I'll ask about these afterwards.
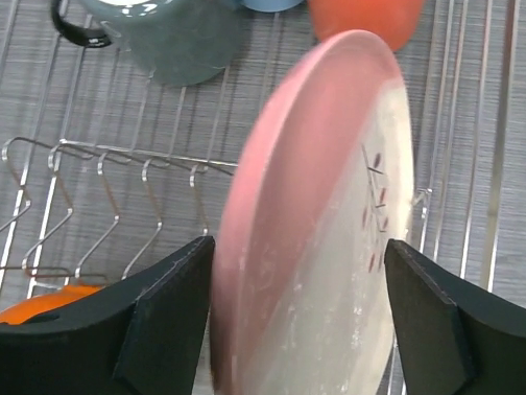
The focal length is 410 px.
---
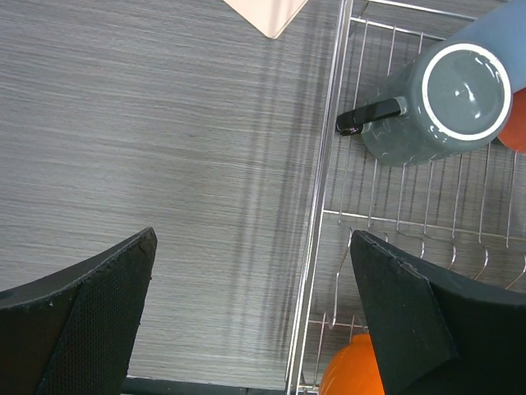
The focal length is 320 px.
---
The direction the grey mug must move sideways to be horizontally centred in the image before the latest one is right.
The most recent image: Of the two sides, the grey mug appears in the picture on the right.
